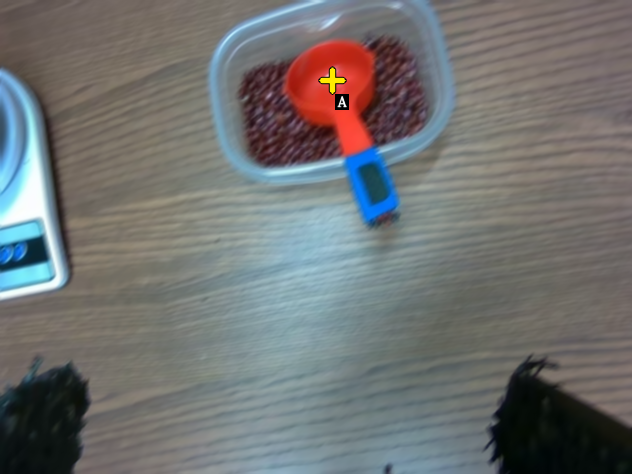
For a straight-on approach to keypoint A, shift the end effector 0.02 m to the right and 0.04 m up.
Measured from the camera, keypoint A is 0.33 m away.
